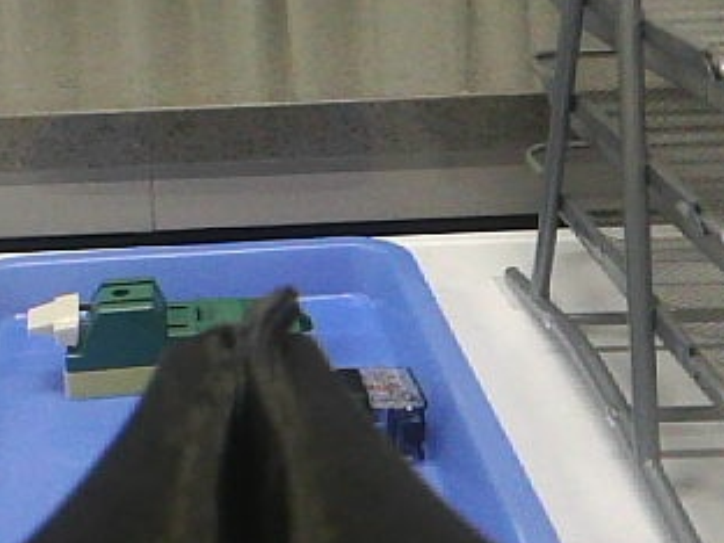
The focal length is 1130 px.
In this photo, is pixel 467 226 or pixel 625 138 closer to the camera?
pixel 625 138

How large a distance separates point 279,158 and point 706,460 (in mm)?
336

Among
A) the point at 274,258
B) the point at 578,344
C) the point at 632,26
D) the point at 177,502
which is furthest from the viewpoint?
the point at 274,258

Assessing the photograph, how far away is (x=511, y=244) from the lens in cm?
75.0

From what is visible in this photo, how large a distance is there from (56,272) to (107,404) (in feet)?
0.408

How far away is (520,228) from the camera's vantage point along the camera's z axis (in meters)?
0.789

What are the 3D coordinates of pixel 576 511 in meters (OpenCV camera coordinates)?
(0.086, 0.096, 0.491)

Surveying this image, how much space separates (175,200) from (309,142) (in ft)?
0.325

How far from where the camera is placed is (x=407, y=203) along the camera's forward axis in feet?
2.535

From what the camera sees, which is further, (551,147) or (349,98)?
(349,98)

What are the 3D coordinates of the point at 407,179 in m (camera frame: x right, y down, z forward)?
(0.030, -0.061, 0.765)

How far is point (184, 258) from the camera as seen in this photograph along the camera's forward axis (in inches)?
26.00

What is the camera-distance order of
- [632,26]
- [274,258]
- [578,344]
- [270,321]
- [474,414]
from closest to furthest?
1. [270,321]
2. [632,26]
3. [474,414]
4. [578,344]
5. [274,258]

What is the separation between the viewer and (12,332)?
0.626 meters

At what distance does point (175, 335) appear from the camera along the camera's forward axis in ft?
1.833

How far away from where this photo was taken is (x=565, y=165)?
1.983 ft

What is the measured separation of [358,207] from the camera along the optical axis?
771 millimetres

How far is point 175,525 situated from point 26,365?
53.8 centimetres

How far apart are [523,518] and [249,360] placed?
13.33 inches

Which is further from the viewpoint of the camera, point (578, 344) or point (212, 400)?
point (578, 344)

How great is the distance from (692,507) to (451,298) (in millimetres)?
217

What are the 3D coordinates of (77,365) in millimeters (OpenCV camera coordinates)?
(-139, 46, 553)

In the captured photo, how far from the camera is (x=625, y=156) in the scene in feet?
1.556
